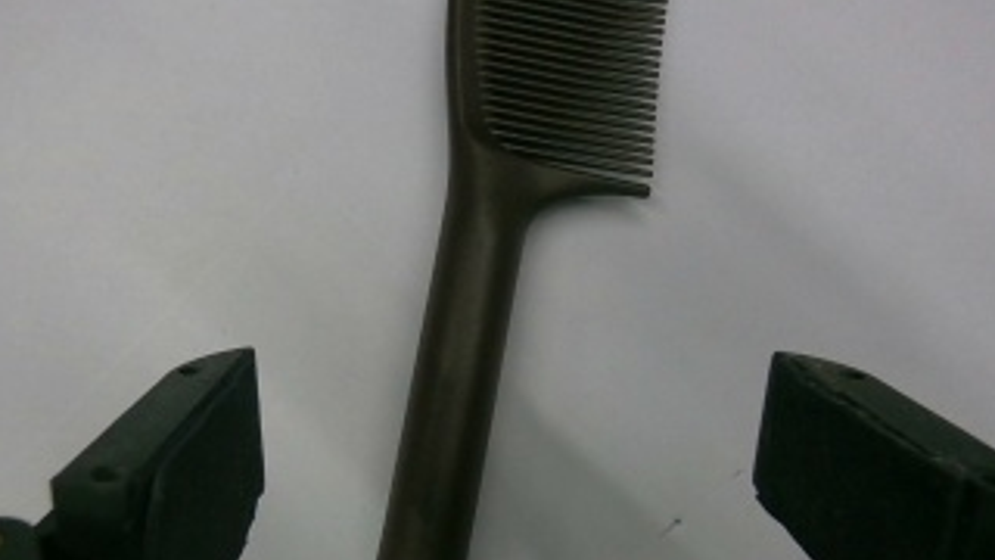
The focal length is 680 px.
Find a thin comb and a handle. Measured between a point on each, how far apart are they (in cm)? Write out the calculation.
Thin comb: pixel (567, 26), depth ≈ 15.6 cm
Handle: pixel (486, 225), depth ≈ 14.9 cm
Offset across the image ≈ 5.1 cm
Depth offset = 15.6 - 14.9 = 0.7 cm
Total distance = √(offset across the image² + depth offset²) = √(5.1² + 0.7²) = 5.1 cm
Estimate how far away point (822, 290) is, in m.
0.15
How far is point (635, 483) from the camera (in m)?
0.15
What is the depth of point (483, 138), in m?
0.15
